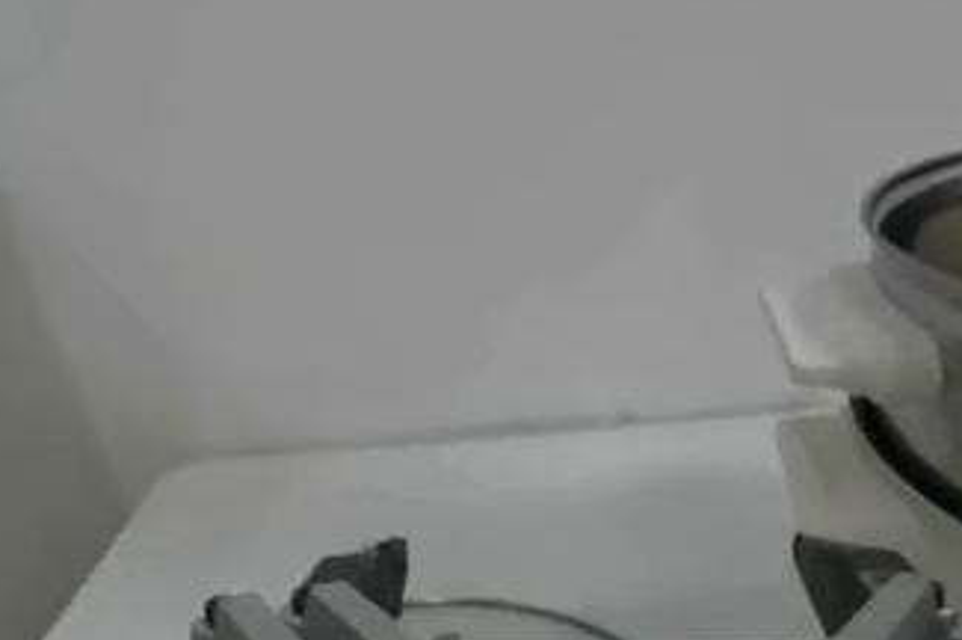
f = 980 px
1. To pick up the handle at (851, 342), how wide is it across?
approximately 0.041 m
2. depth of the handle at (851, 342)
approximately 0.309 m
